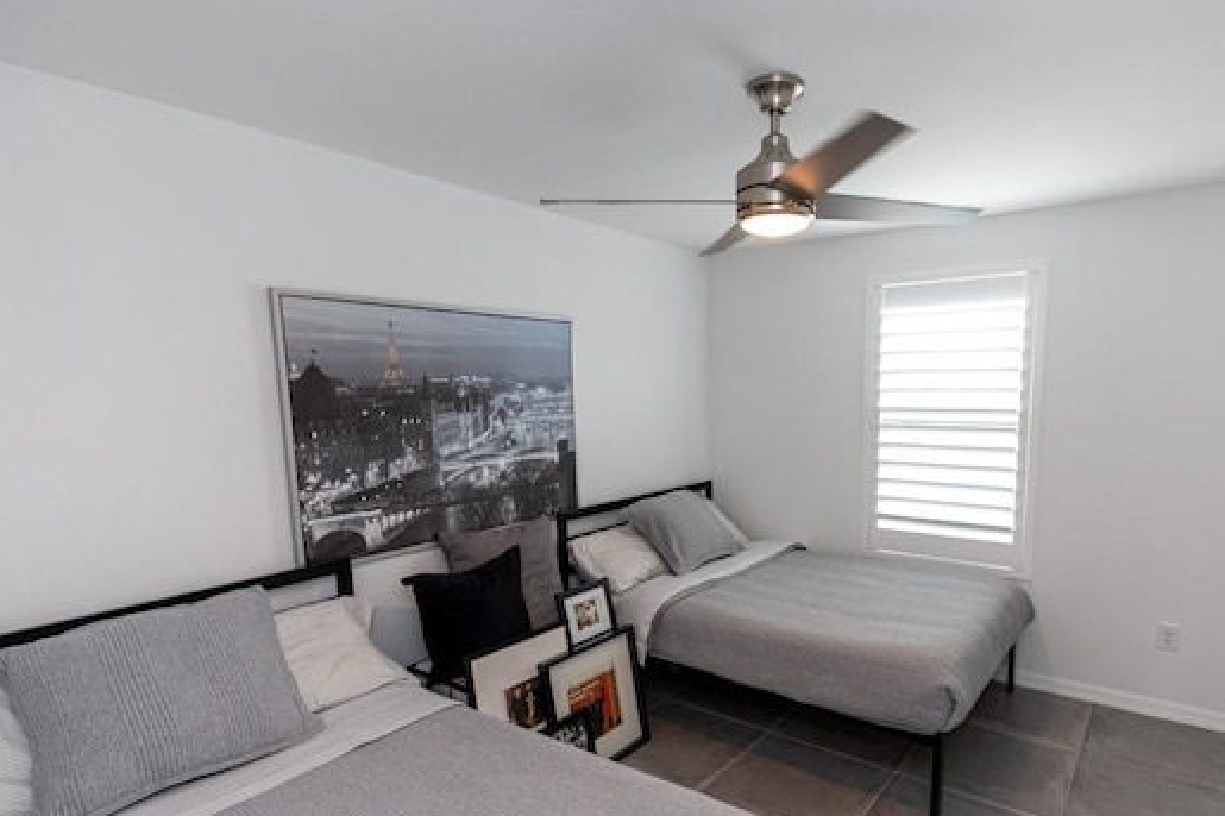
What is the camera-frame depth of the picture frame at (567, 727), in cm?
264.8
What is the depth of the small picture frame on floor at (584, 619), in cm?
288.3
